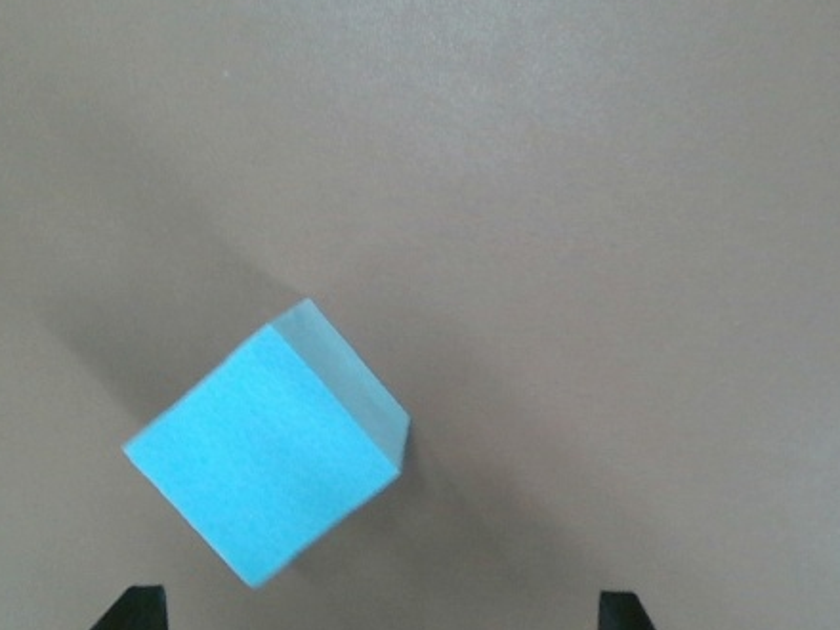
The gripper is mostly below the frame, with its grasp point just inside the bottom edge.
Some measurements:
What's the spacing between the jaw tips and the blue block located at (x=287, y=440), in cm?
Answer:
7.0
